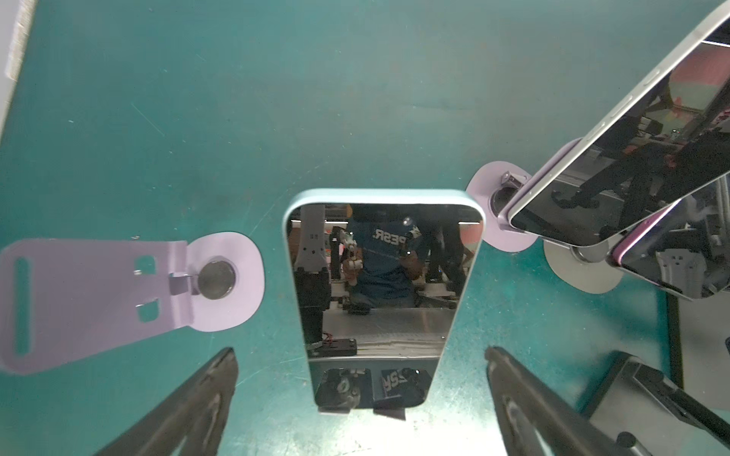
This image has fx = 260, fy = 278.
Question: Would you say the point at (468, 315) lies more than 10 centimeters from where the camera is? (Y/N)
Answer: Y

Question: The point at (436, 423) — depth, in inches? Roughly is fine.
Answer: approx. 9 inches

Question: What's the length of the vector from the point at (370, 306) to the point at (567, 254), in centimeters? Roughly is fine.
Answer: approx. 24 centimeters

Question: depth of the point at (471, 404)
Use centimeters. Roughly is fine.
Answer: approx. 23 centimeters

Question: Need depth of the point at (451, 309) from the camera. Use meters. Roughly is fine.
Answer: approx. 0.11 meters

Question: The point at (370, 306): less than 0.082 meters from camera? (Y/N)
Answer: N

